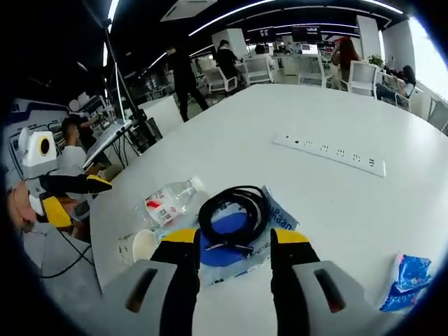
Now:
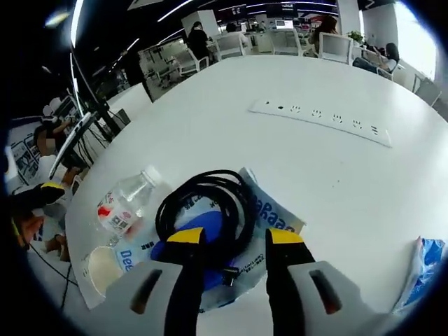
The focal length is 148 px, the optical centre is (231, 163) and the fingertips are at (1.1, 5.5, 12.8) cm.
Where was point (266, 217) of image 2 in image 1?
[275, 218]
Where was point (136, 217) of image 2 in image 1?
[179, 212]
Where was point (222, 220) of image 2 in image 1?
[246, 219]
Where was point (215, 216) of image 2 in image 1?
[240, 216]
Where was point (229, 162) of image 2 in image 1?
[254, 180]
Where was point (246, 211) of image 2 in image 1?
[262, 214]
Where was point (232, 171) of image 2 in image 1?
[256, 187]
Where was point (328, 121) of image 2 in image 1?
[333, 155]
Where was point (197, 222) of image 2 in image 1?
[227, 220]
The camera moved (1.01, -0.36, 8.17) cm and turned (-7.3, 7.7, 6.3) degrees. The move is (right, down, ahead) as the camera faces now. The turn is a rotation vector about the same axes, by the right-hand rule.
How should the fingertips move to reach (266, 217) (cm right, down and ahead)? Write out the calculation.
Same point in image 1: (275, 218)
Lens distortion: too large to triangulate
Depth ≈ 12.7 cm
Right of the camera ≈ 3.2 cm
Down from the camera ≈ 4.9 cm
From the fingertips = (right, down, depth) - fingertips = (3.2, 4.9, 12.7) - (1.1, 5.5, 12.8) = (2.1, -0.6, -0.1) cm
Would the fingertips close on that exact spot? maybe
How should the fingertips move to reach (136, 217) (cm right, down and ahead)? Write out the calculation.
Same point in image 1: (179, 212)
Lens distortion: too large to triangulate
Depth ≈ 16.4 cm
Right of the camera ≈ -13.1 cm
Down from the camera ≈ 7.4 cm
From the fingertips = (right, down, depth) - fingertips = (-13.1, 7.4, 16.4) - (1.1, 5.5, 12.8) = (-14.2, 1.9, 3.6) cm
Would the fingertips close on that exact spot? no
